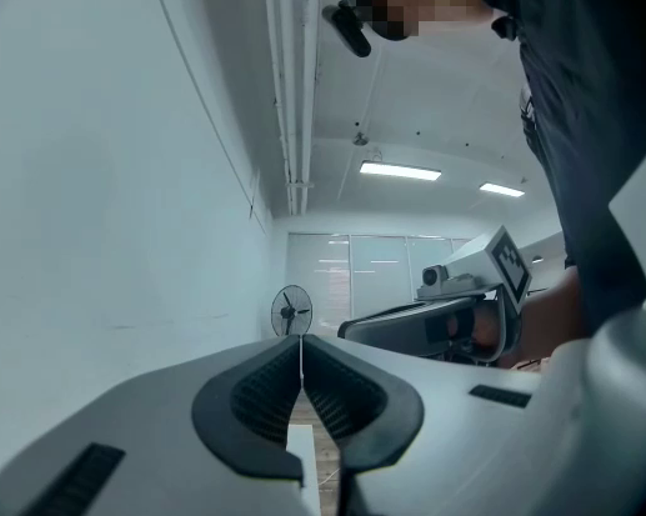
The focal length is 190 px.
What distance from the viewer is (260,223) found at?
2.275 meters

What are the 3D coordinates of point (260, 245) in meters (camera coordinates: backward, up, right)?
(-2.334, 0.159, -0.804)

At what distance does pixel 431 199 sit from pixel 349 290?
8.651ft

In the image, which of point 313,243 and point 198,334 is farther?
point 313,243

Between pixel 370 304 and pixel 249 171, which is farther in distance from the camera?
pixel 370 304

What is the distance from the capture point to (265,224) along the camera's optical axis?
8.410 feet

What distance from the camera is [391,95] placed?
1999 mm

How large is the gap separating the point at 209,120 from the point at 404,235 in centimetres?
342.6

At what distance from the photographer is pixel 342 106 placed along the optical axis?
86.61 inches

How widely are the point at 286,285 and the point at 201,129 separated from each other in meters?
2.529

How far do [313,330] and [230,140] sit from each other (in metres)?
2.722

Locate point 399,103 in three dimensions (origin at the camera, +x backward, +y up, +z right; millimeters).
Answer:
(-2103, 2139, 1128)

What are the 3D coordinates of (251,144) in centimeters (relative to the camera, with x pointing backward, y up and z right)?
(-165.8, 117.7, -71.6)

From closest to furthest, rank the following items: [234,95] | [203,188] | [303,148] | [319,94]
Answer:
[203,188] < [234,95] < [303,148] < [319,94]

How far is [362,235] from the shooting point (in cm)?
333.3

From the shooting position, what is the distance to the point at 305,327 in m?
2.625

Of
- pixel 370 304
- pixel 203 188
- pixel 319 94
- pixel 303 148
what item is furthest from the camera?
pixel 370 304

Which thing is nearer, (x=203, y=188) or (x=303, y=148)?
(x=203, y=188)

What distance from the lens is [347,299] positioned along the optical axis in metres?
3.065

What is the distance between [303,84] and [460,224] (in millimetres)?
4112

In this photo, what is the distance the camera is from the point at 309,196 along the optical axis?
10.900 ft

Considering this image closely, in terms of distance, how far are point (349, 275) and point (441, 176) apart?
8.661 ft

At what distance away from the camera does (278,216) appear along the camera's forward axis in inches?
125.62
